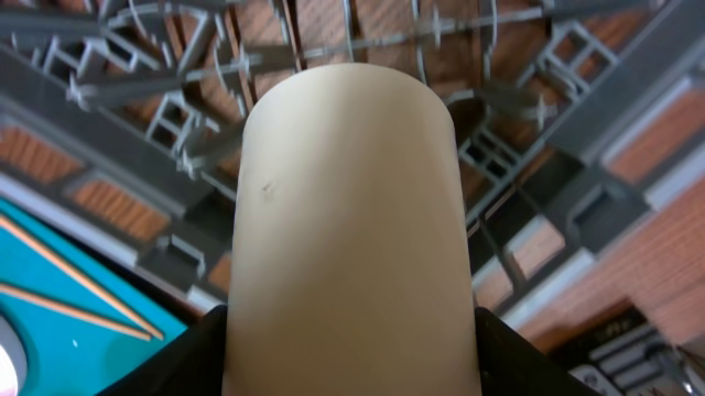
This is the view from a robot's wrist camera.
Pick the nearer of the cup at <347, 209> and the spot at pixel <345, 29>. Answer in a sentence.
Answer:
The cup at <347, 209> is nearer the lens.
What's the spatial distance between the spot at pixel <345, 29> and the cup at <347, 209>? Answer in a sentence.
Answer:
It comes to 6.8 inches.
What depth would a depth sensor at the camera report for the spot at pixel <25, 167>? Tell me briefly.
Answer:
10.8 inches.
